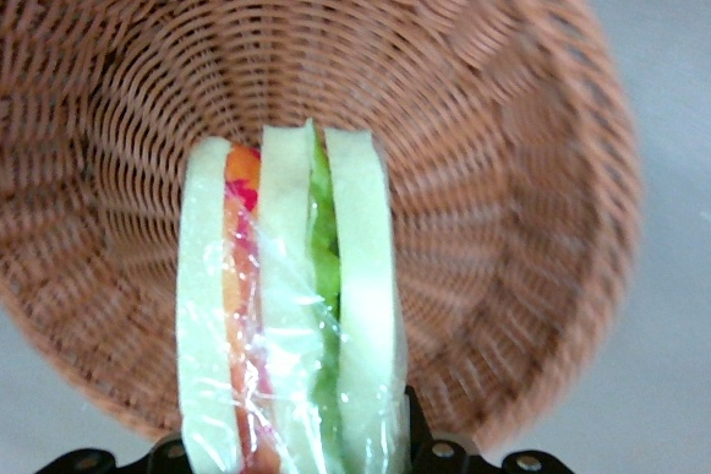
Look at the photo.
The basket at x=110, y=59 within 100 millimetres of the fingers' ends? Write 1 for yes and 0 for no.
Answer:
0
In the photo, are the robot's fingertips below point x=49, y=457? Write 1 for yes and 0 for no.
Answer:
0
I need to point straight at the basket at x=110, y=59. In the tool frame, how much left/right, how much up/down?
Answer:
left by 105 millimetres; up by 131 millimetres
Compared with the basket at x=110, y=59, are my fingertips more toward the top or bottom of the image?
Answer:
bottom
